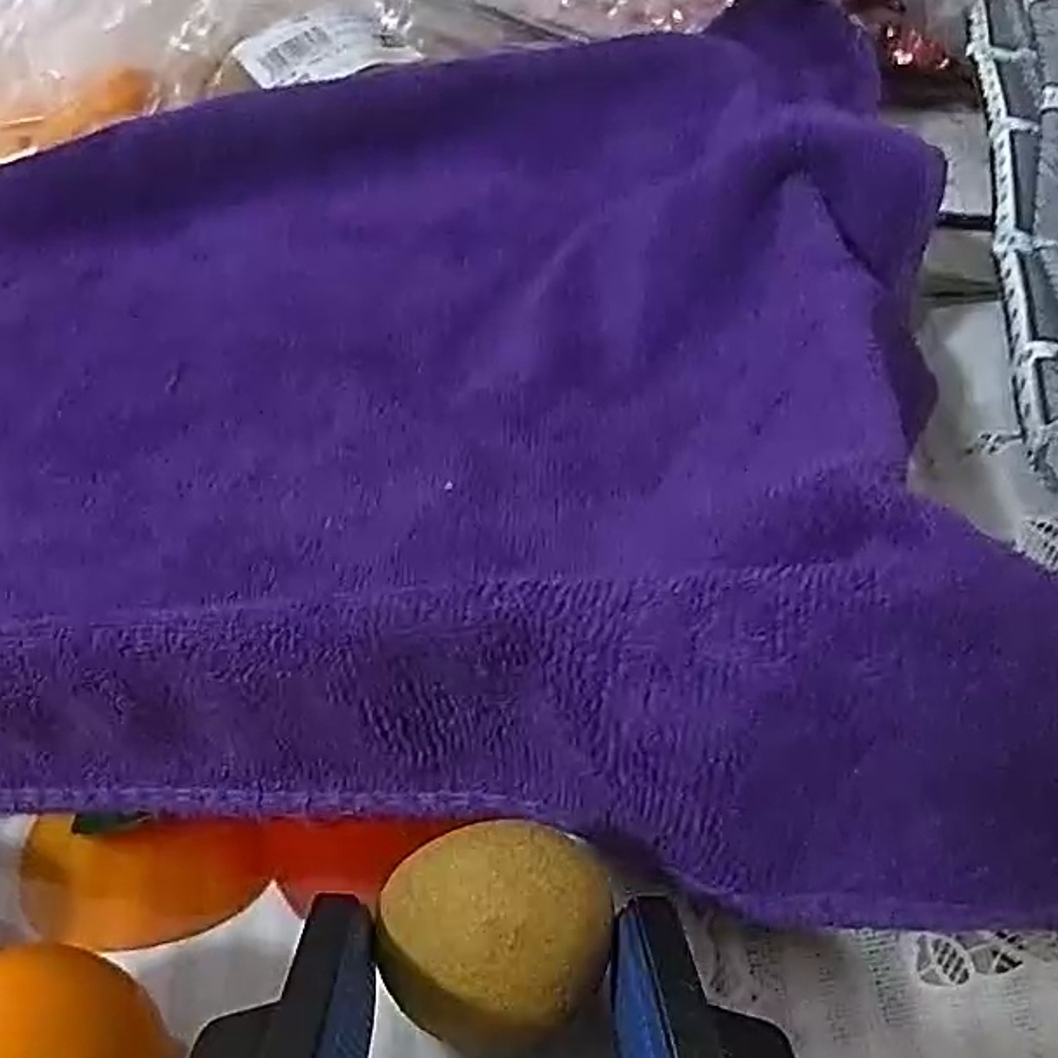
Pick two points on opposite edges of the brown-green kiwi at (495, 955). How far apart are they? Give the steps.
True size ≈ 2.5 cm
Edges: (495, 822), (495, 1048)
Size in pixels = 1048 - 822 = 226 px
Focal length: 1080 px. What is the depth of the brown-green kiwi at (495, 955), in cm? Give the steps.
Distance from the camera = focal length × true size / size in pixels = 1080 × 2.5 / 226 = 11.9 cm
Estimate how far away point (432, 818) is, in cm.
15.0
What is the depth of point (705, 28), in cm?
25.6
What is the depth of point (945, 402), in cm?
19.1
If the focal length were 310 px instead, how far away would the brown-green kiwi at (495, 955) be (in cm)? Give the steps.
Distance from the camera = focal length × true size / size in pixels = 310 × 2.5 / 226 = 3.4 cm
